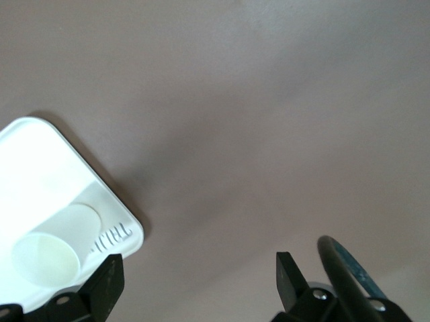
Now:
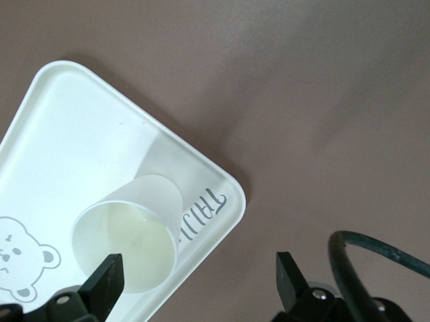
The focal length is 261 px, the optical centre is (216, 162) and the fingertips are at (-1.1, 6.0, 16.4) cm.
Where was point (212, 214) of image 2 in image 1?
[120, 240]
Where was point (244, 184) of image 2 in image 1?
[146, 228]
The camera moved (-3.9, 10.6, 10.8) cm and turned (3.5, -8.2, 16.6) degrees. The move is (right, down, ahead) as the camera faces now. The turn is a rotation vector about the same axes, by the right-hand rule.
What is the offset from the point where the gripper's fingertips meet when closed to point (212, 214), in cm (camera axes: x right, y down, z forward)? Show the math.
In image 1: (120, 240)
Lens distortion: small
Without the rotation = (120, 240) rotated by (-3.5, 8.2, -16.6) degrees = (186, 273)
Parallax in y = 273 - 214 = 59 px
Pixels from centre = 273 - 162 = 111 px
Depth = (focal length * move down - pixels from centre * move ahead) / parallax = (261 * 10.6 - 111 * 10.8) / 59 = (2766.6 - 1198.8) / 59 = 1567.8 / 59 = 26.6 cm
Right of the camera = (x - centre x) * depth / focal length = (212 - 216) * 26.6 / 261 = -0.4 cm
Down from the camera = (y - centre y) * depth / focal length = (214 - 162) * 26.6 / 261 = 5.3 cm
From the fingertips = (right, down, depth) - fingertips = (-0.4, 5.3, 26.6) - (-1.1, 6.0, 16.4) = (0.7, -0.7, 10.2) cm
Is that point where the fingertips would close? no
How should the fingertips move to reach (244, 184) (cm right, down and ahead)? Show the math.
In image 1: (146, 228)
Lens distortion: small
Without the rotation = (146, 228) rotated by (-3.5, 8.2, -16.6) degrees = (207, 255)
Parallax in y = 255 - 184 = 71 px
Pixels from centre = 255 - 162 = 93 px
Depth = (focal length * move down - pixels from centre * move ahead) / parallax = (261 * 10.6 - 93 * 10.8) / 71 = (2766.6 - 1004.4) / 71 = 1762.2 / 71 = 24.8 cm
Right of the camera = (x - centre x) * depth / focal length = (244 - 216) * 24.8 / 261 = 2.7 cm
Down from the camera = (y - centre y) * depth / focal length = (184 - 162) * 24.8 / 261 = 2.1 cm
From the fingertips = (right, down, depth) - fingertips = (2.7, 2.1, 24.8) - (-1.1, 6.0, 16.4) = (3.8, -3.9, 8.4) cm
Is that point where the fingertips would close? no
